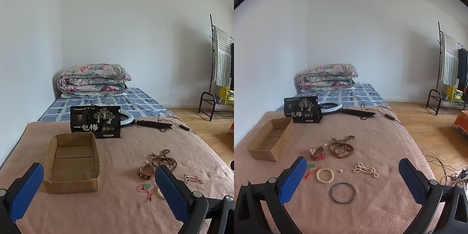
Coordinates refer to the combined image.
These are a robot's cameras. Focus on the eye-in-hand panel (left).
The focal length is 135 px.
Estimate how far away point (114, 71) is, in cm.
124.0
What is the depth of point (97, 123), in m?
0.62
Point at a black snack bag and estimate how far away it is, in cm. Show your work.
Pixel: (95, 124)
Opposite edges: (69, 120), (120, 122)
Size in pixels = sqrt((120 - 69)^2 + (122 - 120)^2) = 51 px
Real size: about 23.7 cm
Depth = focal length * real size / size in pixels = 135 * 23.7 / 51 = 62.7 cm
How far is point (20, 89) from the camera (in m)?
0.65
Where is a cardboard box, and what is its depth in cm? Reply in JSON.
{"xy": [73, 163], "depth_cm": 47.8}
